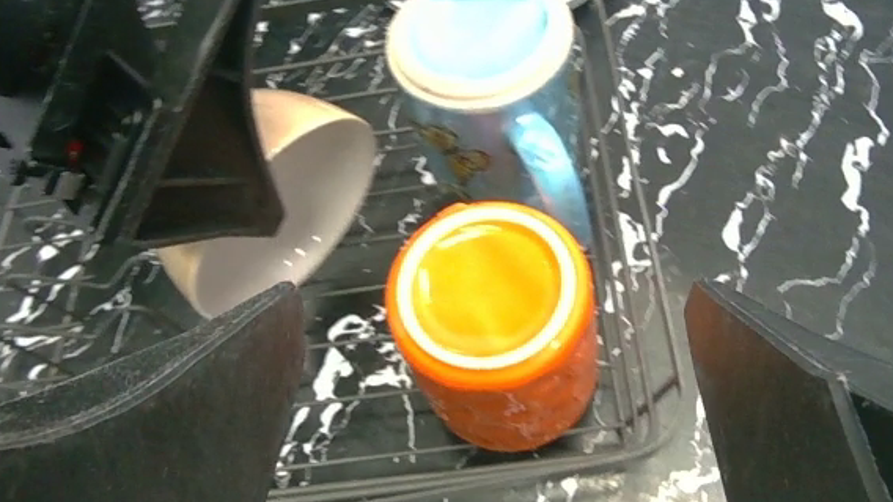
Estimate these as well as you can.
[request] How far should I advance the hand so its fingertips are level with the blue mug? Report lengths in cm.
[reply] about 15.7 cm
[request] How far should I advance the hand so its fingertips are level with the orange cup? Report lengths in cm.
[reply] about 6.3 cm
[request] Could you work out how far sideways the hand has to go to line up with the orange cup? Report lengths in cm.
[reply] right by 0.2 cm
